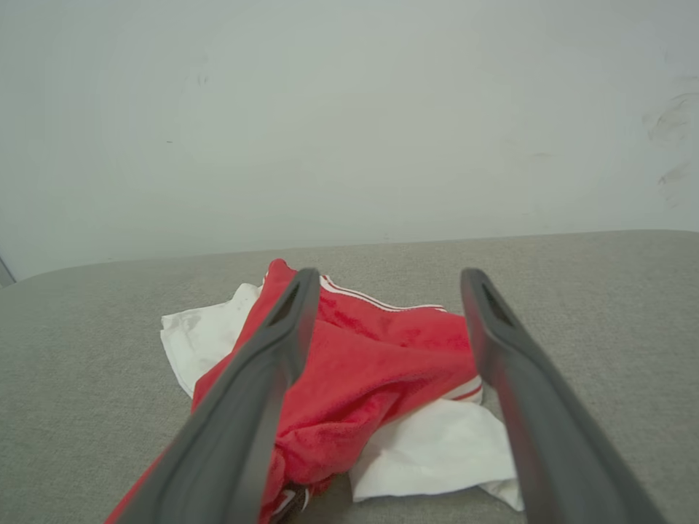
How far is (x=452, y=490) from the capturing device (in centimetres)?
17.6

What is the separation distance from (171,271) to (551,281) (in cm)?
49.1

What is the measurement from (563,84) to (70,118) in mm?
878

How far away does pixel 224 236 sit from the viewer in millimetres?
755

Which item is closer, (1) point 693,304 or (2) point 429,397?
(2) point 429,397

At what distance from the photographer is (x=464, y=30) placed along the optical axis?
0.49 metres

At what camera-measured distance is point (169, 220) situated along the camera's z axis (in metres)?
0.77

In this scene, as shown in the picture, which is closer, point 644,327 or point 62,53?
point 644,327

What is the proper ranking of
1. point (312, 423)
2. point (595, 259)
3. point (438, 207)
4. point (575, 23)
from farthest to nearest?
point (438, 207)
point (575, 23)
point (595, 259)
point (312, 423)

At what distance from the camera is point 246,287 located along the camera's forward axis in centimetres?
39.5

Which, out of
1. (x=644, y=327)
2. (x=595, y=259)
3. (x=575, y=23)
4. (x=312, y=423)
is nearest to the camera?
(x=312, y=423)

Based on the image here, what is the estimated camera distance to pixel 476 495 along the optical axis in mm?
186

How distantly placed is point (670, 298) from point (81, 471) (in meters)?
0.48

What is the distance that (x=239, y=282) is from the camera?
447 mm

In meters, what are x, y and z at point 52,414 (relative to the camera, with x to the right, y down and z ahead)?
(-0.237, 0.122, 0.298)

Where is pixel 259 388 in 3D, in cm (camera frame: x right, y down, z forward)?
(-1.8, 2.6, 7.4)

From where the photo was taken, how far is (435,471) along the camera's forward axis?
0.610 ft

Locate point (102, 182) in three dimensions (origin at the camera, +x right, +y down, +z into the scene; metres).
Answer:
(-0.504, -0.163, 0.764)

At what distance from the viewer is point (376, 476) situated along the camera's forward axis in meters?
0.19

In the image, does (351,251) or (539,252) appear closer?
(539,252)

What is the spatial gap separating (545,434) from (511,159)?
0.58 m

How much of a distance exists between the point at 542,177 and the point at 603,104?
0.13 m

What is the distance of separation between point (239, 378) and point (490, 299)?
0.06m
